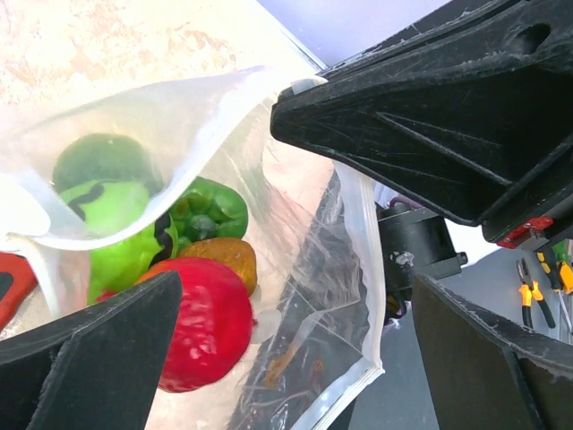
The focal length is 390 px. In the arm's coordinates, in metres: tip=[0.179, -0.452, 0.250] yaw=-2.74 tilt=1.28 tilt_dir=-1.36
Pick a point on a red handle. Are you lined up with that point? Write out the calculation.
Red handle: pixel (1, 282)
Spot straight below the gripper: (154, 329)
Error right in the image: about -0.111 m
Error up in the image: about 0.023 m
Image right, in the arm's axes = (cos(yaw), sin(yaw)) = (cos(-2.74), sin(-2.74)) = (-0.920, -0.391)
Image up, in the arm's axes = (-sin(yaw), cos(yaw)) = (0.391, -0.920)
Move = error right * image right + error up * image up = -0.111 * (-0.920, -0.391) + 0.023 * (0.391, -0.920) = (0.111, 0.022) m
New position = tip + move = (0.179, -0.452) + (0.111, 0.022) = (0.290, -0.430) m
Distance to move = sqrt(0.111^2 + 0.022^2) = 0.113 m
Lined up (within 0.02 m)? 0.113 >= 0.02, so no
